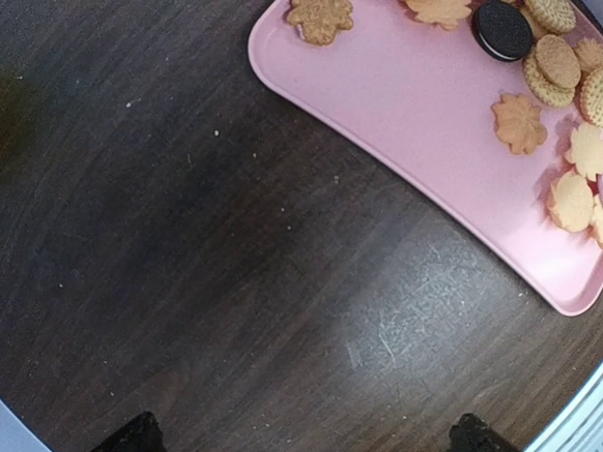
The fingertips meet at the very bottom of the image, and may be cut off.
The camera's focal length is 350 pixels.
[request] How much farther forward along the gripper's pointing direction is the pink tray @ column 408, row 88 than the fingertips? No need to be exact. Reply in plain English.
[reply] To be level with the pink tray, the gripper must still advance 15 cm.
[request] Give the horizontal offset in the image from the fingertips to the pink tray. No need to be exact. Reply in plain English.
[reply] Relative to the jaws, the side-to-side position of the pink tray is 6 cm right.
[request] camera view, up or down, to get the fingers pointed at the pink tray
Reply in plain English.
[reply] In the camera picture, the jaws need to travel toward the pink tray by going up.
